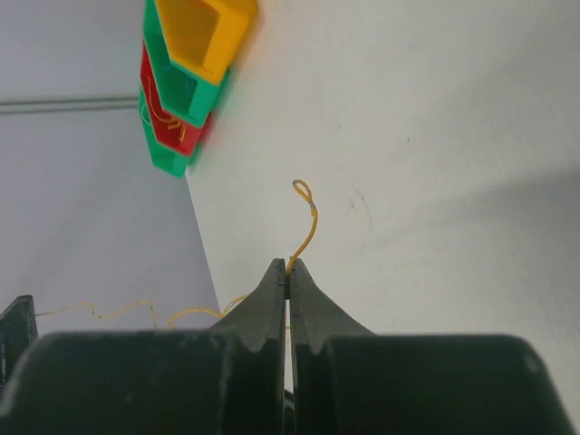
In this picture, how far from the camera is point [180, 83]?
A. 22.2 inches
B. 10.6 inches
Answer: A.
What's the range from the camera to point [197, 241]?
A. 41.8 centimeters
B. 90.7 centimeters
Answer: B.
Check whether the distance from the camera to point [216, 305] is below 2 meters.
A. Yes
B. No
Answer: A.
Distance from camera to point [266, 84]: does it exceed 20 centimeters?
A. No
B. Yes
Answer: B.
